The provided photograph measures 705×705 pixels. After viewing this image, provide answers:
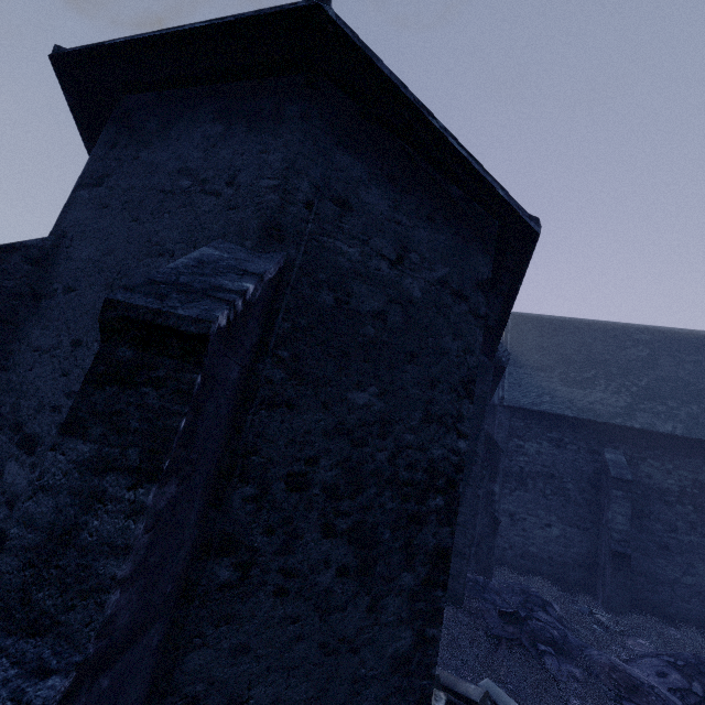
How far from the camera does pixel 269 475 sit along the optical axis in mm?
3152

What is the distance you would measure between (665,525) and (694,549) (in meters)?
1.03

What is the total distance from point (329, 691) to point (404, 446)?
7.68 feet

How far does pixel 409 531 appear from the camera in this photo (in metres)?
3.95

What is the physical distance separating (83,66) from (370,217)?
4.06 metres

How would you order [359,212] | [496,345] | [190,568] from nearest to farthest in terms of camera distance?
[190,568] < [359,212] < [496,345]

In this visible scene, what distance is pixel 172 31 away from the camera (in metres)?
3.64

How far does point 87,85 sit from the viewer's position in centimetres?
465

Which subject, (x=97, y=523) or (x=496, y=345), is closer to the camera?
(x=97, y=523)

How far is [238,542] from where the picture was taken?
296cm

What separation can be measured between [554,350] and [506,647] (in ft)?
47.3

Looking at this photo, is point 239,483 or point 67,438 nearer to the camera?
point 67,438

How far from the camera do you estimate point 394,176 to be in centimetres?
436

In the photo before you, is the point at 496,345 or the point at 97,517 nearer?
the point at 97,517

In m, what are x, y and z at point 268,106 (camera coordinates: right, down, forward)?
(-0.94, -2.74, 3.92)

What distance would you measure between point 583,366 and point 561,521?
24.6 ft

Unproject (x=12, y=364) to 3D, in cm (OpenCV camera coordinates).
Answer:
(-356, 12, 369)

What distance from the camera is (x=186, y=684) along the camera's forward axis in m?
2.66

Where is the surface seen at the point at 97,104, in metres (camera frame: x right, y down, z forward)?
(-3.57, -3.48, 4.93)

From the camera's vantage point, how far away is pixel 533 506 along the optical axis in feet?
48.0

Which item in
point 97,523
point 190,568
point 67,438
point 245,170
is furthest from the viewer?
point 245,170

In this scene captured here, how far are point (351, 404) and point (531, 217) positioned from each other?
11.9 ft

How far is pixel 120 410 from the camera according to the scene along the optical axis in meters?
2.01
